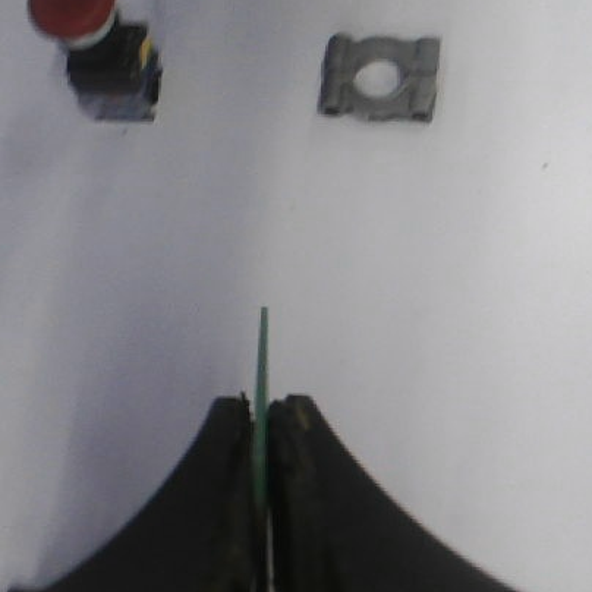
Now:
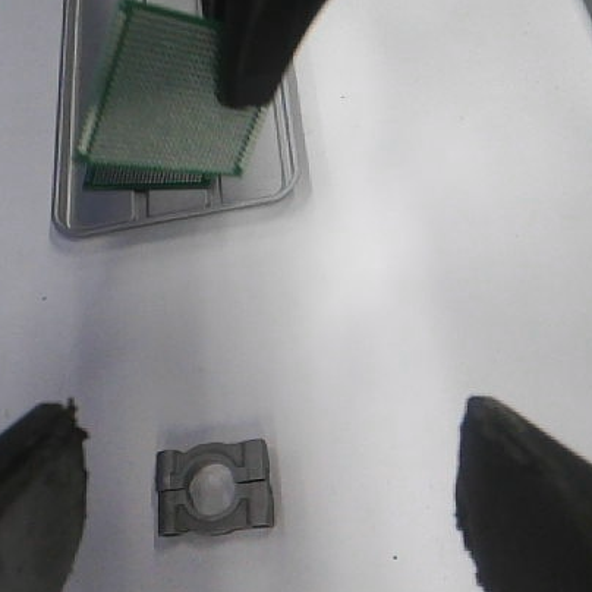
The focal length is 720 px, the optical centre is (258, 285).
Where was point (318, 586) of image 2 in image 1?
[466, 176]
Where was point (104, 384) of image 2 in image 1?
out of view
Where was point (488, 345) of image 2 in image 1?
out of view
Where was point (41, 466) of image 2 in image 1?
on the gripper
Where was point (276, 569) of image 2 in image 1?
[428, 156]
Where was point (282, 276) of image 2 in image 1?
out of view
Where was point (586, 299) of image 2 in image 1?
out of view
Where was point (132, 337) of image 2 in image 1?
out of view
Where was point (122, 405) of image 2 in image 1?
out of view
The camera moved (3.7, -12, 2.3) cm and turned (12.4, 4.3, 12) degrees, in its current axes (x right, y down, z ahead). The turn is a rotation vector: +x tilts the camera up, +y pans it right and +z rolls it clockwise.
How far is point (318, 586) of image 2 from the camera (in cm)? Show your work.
Same point in image 1: (466, 176)
Lens distortion: small
Corrected for the turn = (466, 176) rotated by (-12.4, -4.3, -12) degrees = (396, 298)
Shift in y = 298 − 586 = -288 px
Pixels from centre = 298 − 285 = 13 px
Depth = (focal length × move down − pixels from centre × move ahead) / shift = (720 × (-12) − 13 × 2.3) / (-288) = (-8640 − 29.9) / (-288) = -8669.9 / (-288) = 30.1 cm
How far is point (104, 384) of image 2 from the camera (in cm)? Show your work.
Same point in image 1: out of view, so can't triangulate
Estimated depth ≈ 35.9 cm
